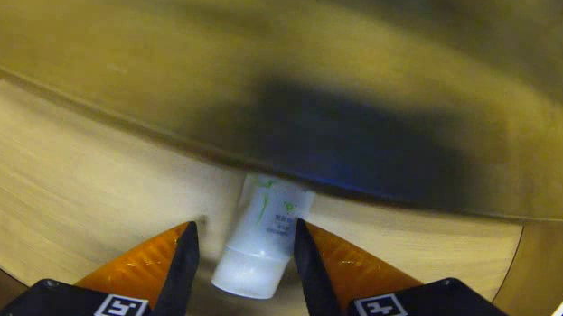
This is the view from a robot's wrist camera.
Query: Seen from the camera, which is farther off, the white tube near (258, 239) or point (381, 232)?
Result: Point (381, 232)
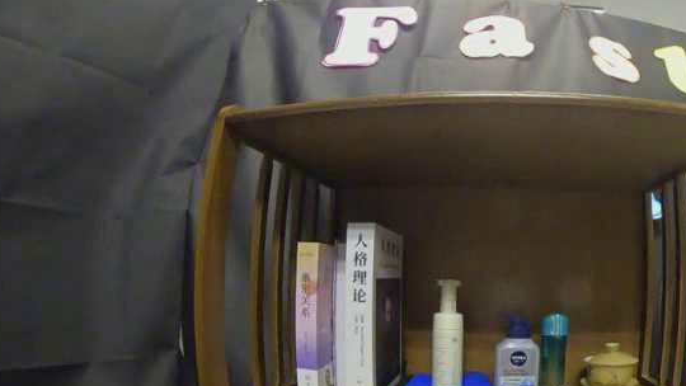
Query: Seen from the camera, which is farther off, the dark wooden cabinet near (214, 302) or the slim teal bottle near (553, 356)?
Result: The slim teal bottle
